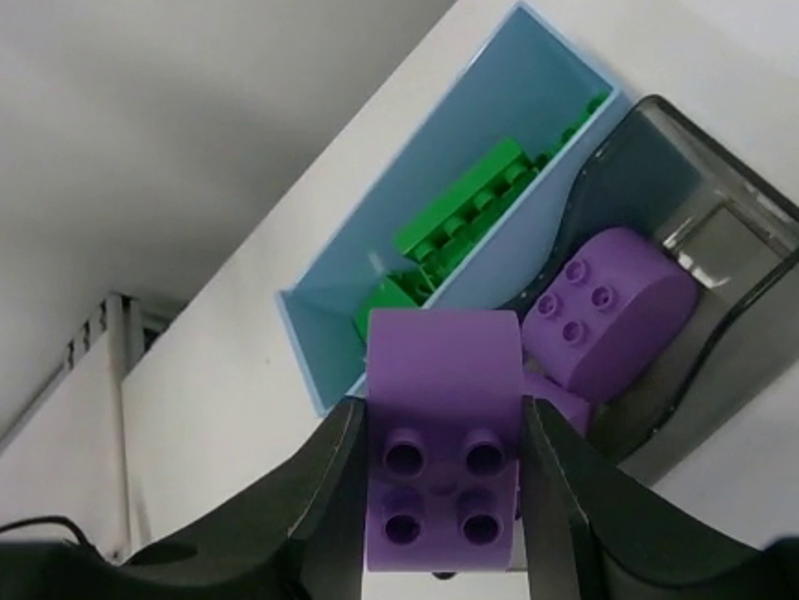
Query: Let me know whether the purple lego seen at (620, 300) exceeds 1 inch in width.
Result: Yes
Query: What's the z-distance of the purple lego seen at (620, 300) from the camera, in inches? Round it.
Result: 10 inches
